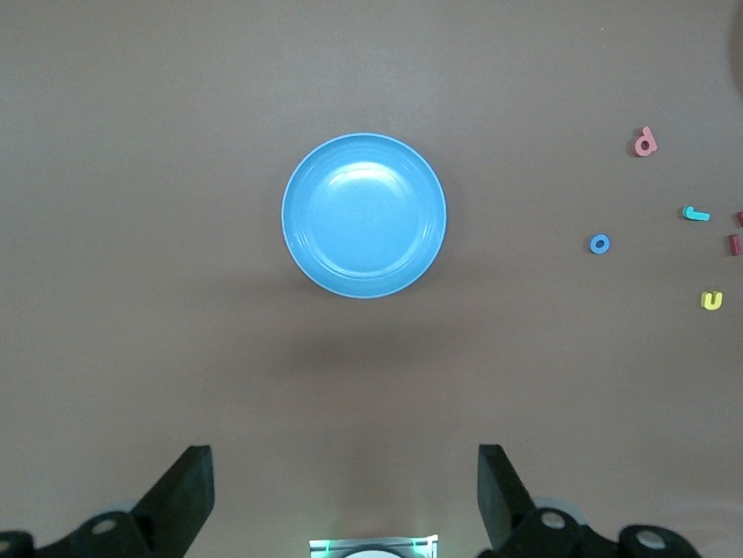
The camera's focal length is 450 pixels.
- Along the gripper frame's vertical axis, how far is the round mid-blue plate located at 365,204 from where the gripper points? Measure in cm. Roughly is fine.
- up 13 cm
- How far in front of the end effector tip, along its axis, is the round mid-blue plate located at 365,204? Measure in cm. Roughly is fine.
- 40 cm
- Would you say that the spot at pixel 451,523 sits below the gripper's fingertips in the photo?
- yes
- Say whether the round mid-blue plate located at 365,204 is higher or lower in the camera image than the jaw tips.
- higher
